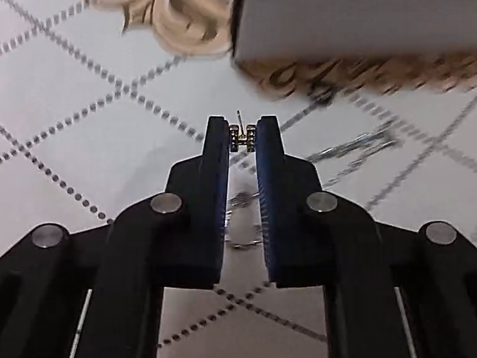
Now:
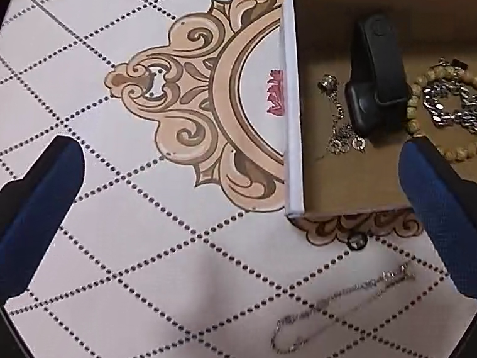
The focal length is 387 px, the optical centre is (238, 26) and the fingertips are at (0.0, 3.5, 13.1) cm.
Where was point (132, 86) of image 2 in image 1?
out of view
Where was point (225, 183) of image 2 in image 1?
[159, 25]
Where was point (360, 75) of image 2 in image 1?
out of view
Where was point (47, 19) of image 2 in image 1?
out of view
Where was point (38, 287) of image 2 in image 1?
out of view
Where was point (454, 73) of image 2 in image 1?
out of view
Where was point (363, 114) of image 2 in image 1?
out of view
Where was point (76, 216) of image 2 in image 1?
out of view
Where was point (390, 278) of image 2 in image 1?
[370, 143]
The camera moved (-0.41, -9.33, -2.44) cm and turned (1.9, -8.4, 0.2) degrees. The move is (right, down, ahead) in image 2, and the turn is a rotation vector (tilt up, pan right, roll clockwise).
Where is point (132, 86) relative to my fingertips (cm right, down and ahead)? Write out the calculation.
In image 1: out of view, so can't triangulate
Estimated depth ≈ 26.9 cm
Right of the camera ≈ -7.6 cm
Down from the camera ≈ 4.3 cm
From the fingertips = (right, down, depth) − fingertips = (-7.6, 4.3, 26.9) − (0.0, 3.5, 13.1) = (-7.6, 0.8, 13.8) cm
Between the fingers? no
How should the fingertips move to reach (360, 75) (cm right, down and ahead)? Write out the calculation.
In image 1: out of view, so can't triangulate
Estimated depth ≈ 23.7 cm
Right of the camera ≈ 7.8 cm
Down from the camera ≈ 3.1 cm
From the fingertips = (right, down, depth) − fingertips = (7.8, 3.1, 23.7) − (0.0, 3.5, 13.1) = (7.8, -0.4, 10.6) cm
Between the fingers? no
